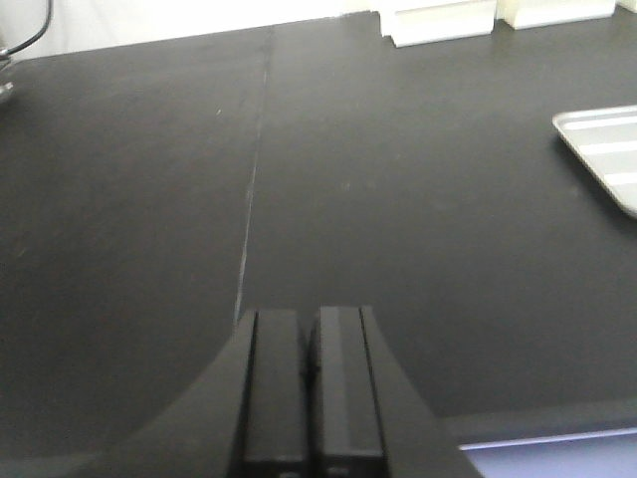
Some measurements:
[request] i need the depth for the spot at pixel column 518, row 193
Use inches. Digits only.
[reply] 14.6
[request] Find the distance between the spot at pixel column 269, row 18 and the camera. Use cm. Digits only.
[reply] 84.8
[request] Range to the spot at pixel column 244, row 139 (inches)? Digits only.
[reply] 20.0
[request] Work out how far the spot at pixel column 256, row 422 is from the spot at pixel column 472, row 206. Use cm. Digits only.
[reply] 31.5
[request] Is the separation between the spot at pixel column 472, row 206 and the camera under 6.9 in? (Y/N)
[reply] N
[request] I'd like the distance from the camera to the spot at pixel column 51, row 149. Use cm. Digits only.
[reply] 54.6
